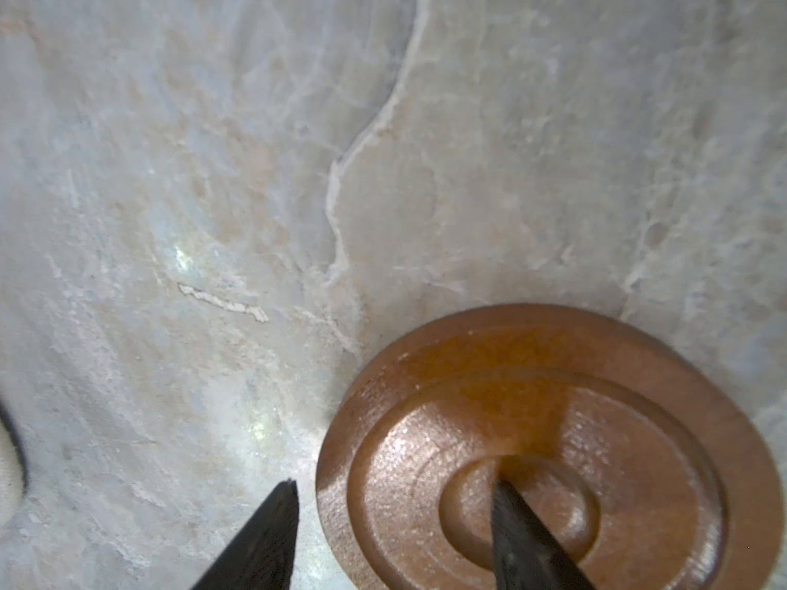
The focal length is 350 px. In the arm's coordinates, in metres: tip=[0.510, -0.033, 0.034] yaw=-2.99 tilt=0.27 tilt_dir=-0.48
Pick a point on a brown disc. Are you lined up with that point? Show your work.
Brown disc: at (543, 397)
Where the gripper would land: (385, 489)
Offset right in the image: about 0.037 m
Offset up in the image: about 0.034 m
Image right, in the arm's axes = (cos(yaw), sin(yaw)) = (cos(-2.99), sin(-2.99)) = (-0.989, -0.151)
Image up, in the arm's axes = (-sin(yaw), cos(yaw)) = (0.151, -0.989)
Move = offset right * image right + offset up * image up = 0.037 * (-0.989, -0.151) + 0.034 * (0.151, -0.989) = (-0.031, -0.039) m
New position = tip + move = (0.510, -0.033) + (-0.031, -0.039) = (0.479, -0.072) m
Length of the move = sqrt((-0.031)^2 + (-0.039)^2) = 0.050 m
Lined up (within 0.02 m)? 0.050 >= 0.02, so no
